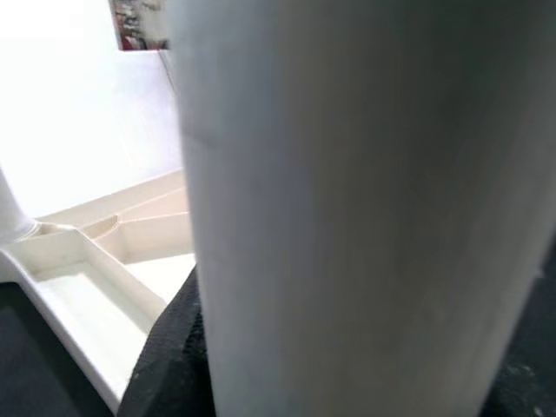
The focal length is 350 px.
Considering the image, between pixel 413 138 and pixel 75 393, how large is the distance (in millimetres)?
218

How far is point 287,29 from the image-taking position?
4.1 centimetres

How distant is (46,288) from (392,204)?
28.1cm

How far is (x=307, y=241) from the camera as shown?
5.1cm

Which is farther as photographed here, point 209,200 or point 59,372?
point 59,372

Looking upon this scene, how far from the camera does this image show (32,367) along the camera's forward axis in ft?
0.65

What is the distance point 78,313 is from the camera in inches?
8.97

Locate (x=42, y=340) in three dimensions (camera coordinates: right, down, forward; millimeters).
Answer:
(-148, 85, 215)

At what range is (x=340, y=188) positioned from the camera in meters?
0.05

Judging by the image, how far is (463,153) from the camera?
47 mm

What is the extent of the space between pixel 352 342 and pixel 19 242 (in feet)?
0.94

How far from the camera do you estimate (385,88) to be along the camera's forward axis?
4.3 centimetres

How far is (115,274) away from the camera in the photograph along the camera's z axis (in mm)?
248

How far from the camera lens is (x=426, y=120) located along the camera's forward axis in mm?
45

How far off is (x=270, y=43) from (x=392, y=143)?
0.065 ft

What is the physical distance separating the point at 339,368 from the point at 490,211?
34 mm

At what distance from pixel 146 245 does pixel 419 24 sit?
287 millimetres

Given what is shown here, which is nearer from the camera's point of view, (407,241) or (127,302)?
(407,241)

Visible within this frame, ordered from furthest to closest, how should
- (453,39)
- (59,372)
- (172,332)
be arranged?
(59,372) > (172,332) > (453,39)

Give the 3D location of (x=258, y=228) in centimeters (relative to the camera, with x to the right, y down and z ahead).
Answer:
(-0.3, 0.4, 5.2)

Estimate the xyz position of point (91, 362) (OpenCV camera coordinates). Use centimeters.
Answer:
(-10.3, 8.6, 18.9)

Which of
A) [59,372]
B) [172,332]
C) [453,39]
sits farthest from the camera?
[59,372]

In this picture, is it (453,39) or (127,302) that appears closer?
(453,39)
